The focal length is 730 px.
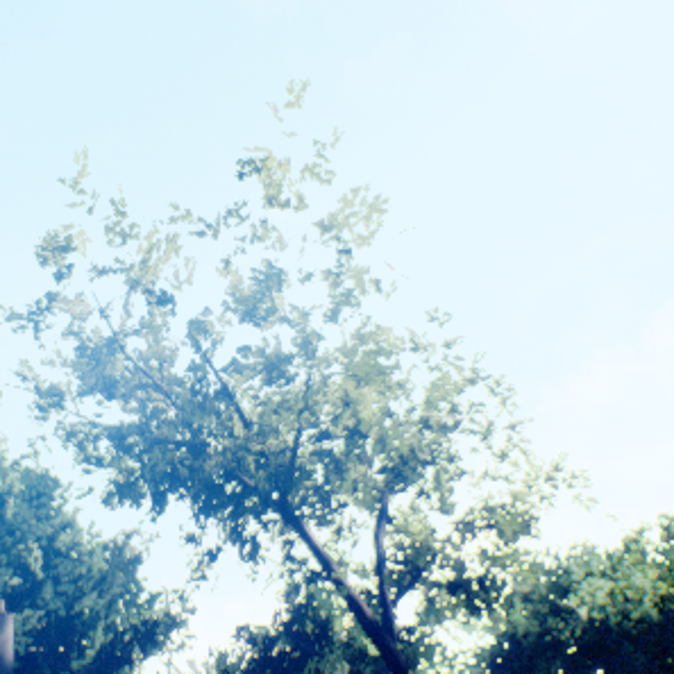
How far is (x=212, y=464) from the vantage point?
76.1 ft

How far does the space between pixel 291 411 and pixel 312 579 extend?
10.9 meters

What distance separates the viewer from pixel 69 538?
51822 mm

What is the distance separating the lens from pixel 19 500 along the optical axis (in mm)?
47011

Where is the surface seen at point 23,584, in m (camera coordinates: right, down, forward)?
(-22.39, 17.77, 48.63)

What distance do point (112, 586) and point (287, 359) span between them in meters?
38.0

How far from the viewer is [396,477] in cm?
2629

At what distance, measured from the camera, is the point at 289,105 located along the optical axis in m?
19.9

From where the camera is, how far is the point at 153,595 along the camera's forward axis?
5630 cm

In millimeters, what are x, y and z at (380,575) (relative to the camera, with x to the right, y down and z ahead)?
(1041, 7148, 22460)

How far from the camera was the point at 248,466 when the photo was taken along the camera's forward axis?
84.4 ft

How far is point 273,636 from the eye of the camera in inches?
2994

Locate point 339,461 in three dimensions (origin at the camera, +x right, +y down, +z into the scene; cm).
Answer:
(-16, 424, 2491)

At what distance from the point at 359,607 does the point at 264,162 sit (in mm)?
12617

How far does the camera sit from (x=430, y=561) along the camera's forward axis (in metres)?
22.4

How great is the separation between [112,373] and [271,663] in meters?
58.1
